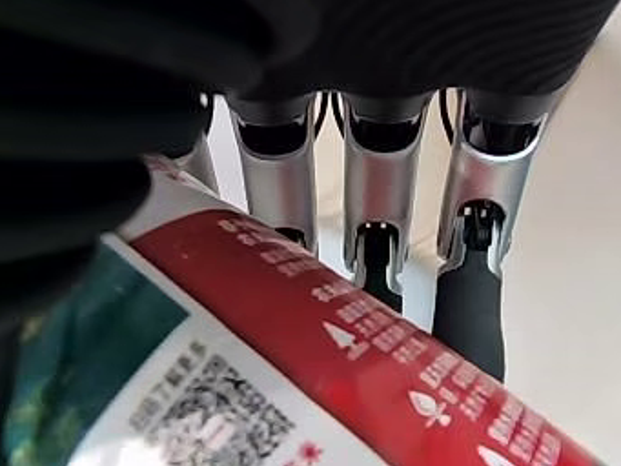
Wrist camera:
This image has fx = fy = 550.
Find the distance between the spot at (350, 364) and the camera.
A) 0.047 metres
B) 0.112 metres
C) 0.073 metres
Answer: C
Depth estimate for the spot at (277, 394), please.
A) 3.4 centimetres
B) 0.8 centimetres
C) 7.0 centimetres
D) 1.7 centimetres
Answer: C
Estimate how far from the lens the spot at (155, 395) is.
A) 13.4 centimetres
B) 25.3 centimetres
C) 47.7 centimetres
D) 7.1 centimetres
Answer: D
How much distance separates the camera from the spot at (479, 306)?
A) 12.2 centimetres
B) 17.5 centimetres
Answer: A
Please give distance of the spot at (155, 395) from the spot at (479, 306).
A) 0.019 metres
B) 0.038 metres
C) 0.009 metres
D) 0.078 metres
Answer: D
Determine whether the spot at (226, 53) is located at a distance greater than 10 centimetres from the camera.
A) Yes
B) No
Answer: B
